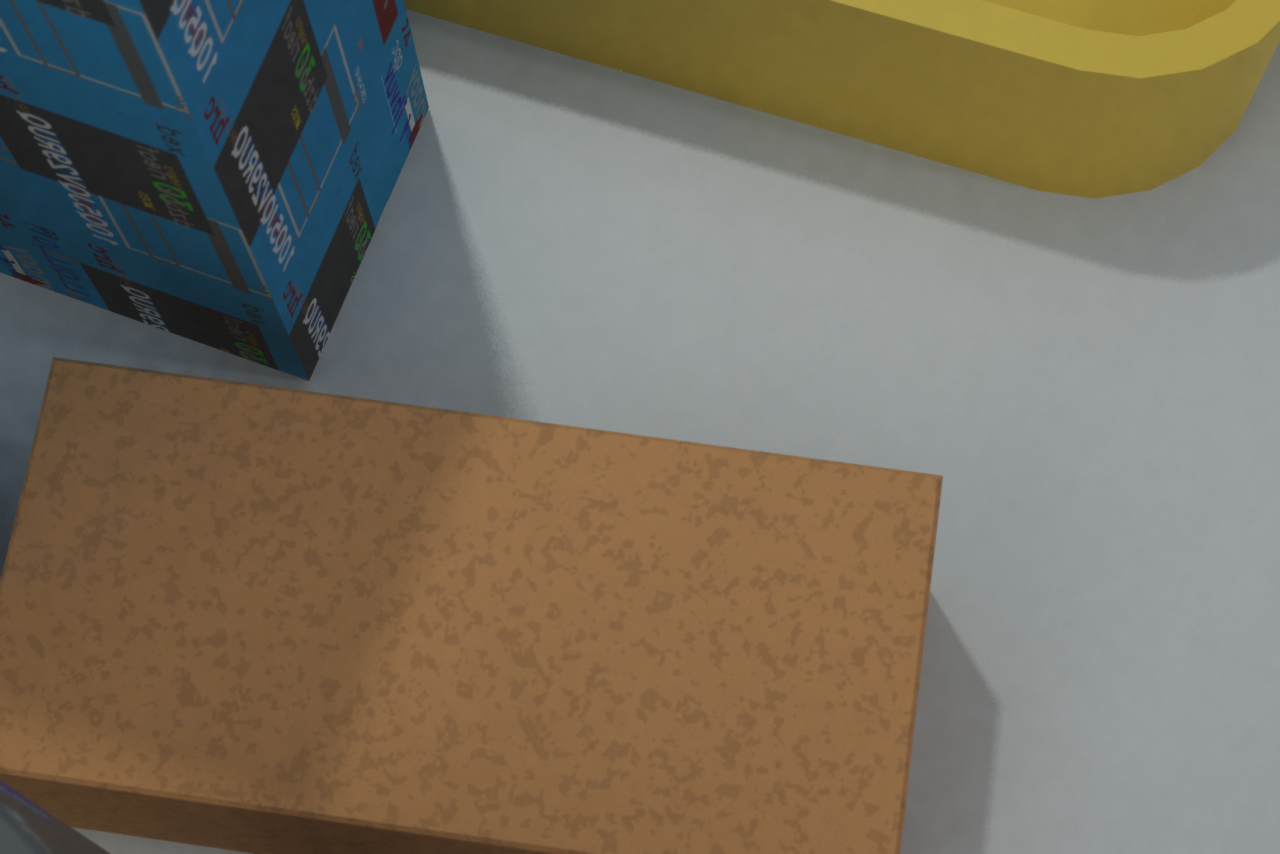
Given 200 mm, is pixel (x=1260, y=37) nearer the camera than that?
Answer: No.
Depth reading at pixel (x=533, y=151)?
Answer: ~471 mm.
Give the 3D distance separating pixel (x=1260, y=37) and pixel (x=273, y=543).
Answer: ~186 mm.
